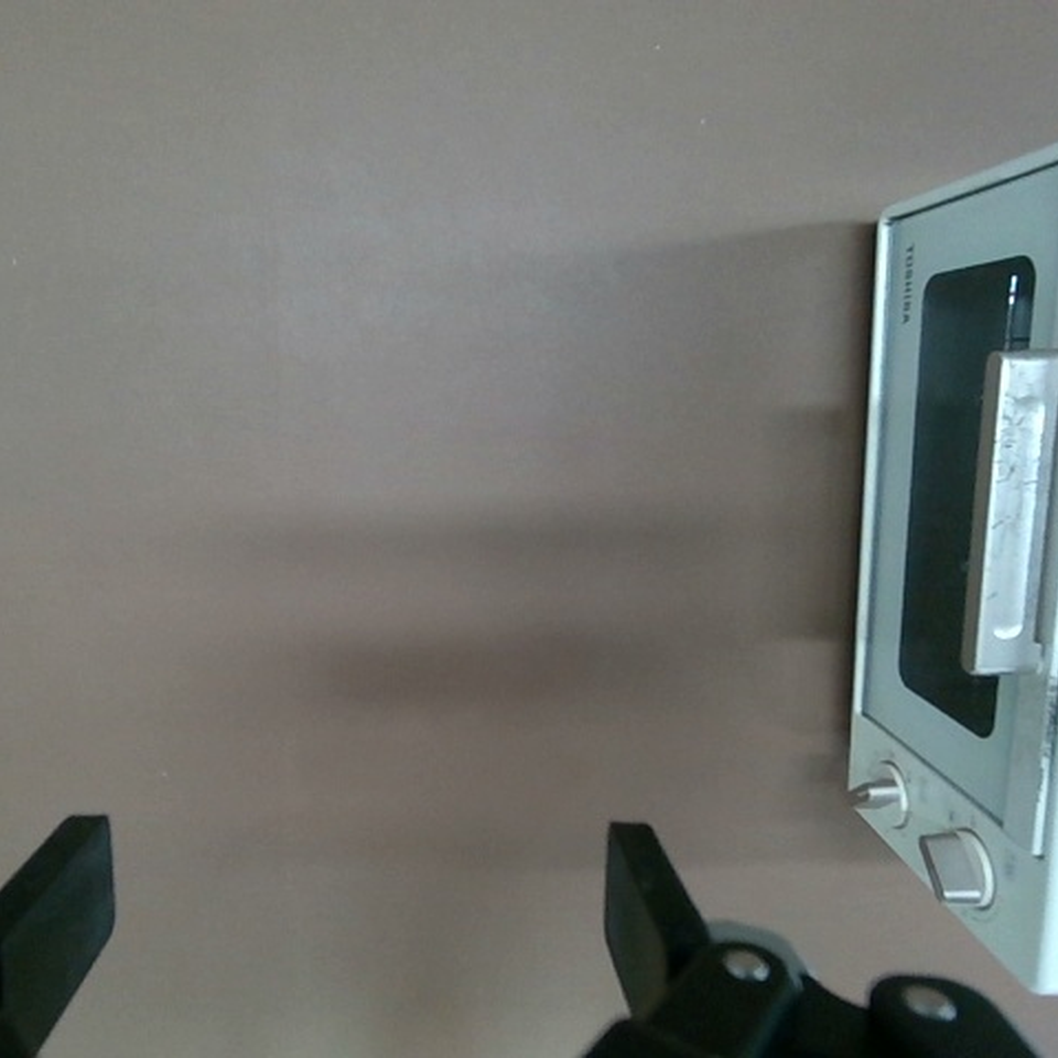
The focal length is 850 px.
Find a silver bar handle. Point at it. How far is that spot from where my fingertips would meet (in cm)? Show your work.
Where the fingertips would meet: at (375, 822), depth ≈ 15.5 cm
Silver bar handle: at (1023, 384), depth ≈ 33.3 cm
Ahead = object depth - fingertip depth = 33.3 - 15.5 = 17.8 cm
Right of the fingertips ≈ 24.5 cm
Down from the fingertips ≈ -11.1 cm
Straight-line distance = sqrt(ahead^2 + right^2 + down^2) = sqrt(17.8^2 + 24.5^2 + (-11.1)^2) = 32.3 cm
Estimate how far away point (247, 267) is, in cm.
51.2
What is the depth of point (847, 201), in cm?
50.4
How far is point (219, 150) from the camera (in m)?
0.500
